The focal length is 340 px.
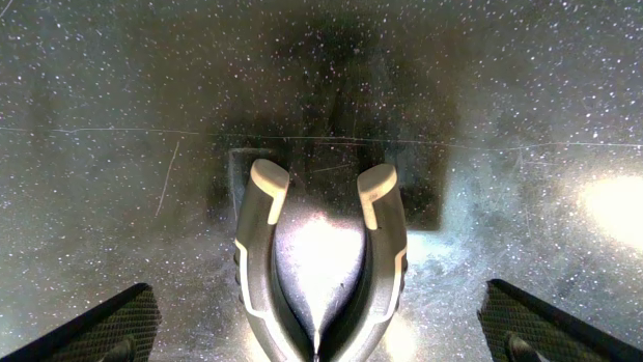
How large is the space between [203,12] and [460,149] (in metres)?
0.091

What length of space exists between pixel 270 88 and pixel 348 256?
66mm

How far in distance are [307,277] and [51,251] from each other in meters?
0.097

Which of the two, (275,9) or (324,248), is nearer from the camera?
(275,9)

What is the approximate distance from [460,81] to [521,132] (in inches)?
1.07

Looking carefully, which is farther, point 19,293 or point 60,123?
point 19,293

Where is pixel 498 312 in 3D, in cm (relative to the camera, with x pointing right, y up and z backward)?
(4.5, -3.4, -8.7)

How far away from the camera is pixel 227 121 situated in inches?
4.23

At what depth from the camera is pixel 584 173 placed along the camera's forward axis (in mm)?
116

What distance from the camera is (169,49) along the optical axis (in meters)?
0.100

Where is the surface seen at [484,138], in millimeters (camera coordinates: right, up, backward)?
(53, 14, -111)

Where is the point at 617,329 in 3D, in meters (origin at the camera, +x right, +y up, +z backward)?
(0.120, -0.060, -0.139)

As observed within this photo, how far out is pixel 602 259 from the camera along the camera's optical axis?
12.8 centimetres

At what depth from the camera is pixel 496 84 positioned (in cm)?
10.5

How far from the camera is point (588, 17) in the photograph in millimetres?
99

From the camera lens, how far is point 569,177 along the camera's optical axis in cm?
11.6

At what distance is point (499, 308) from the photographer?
0.282 ft

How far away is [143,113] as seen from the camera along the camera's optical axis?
106mm

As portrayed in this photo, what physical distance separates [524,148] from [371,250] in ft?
0.199

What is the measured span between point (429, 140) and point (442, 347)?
90 mm

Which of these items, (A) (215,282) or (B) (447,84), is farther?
(A) (215,282)
